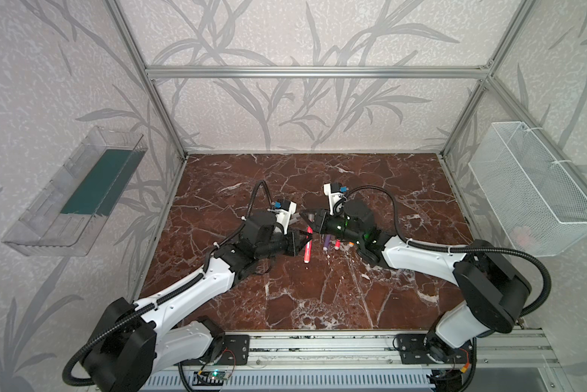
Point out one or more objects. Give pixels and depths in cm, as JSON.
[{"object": "aluminium frame crossbar", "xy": [154, 73], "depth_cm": 95.5}]
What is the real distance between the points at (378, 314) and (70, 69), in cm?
104.9
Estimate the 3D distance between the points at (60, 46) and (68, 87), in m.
0.09
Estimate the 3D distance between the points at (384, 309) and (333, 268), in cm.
18.9
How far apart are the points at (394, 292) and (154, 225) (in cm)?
89.3
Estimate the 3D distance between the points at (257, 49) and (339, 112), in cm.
40.0
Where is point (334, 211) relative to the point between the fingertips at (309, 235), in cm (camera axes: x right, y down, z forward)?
6.5, -7.4, -4.9
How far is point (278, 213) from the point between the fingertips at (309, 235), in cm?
12.7
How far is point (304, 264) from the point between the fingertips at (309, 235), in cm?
16.7
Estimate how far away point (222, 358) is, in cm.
73.4
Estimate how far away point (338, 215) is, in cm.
75.3
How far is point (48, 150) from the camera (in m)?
0.62
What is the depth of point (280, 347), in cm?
76.7
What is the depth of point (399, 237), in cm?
63.0
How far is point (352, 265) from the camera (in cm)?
91.2
